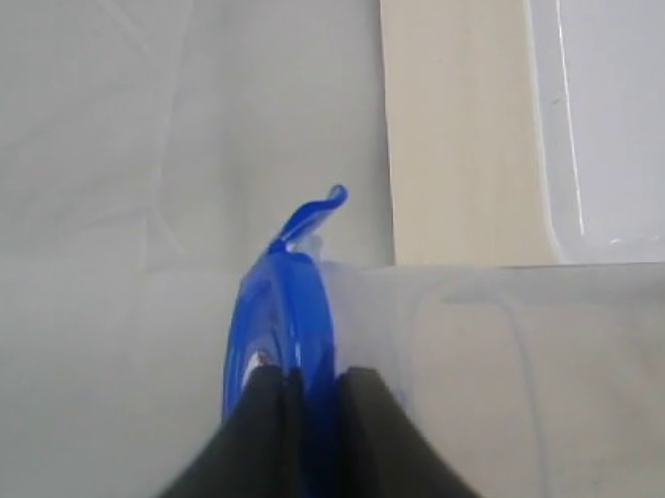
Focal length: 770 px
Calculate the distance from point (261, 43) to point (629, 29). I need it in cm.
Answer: 33.5 cm.
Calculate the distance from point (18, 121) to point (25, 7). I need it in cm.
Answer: 8.4 cm.
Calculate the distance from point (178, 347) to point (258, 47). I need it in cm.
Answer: 23.4 cm.
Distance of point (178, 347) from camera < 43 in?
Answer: Yes.
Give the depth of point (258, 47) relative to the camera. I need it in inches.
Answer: 23.3 in.
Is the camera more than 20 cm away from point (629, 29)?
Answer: Yes.
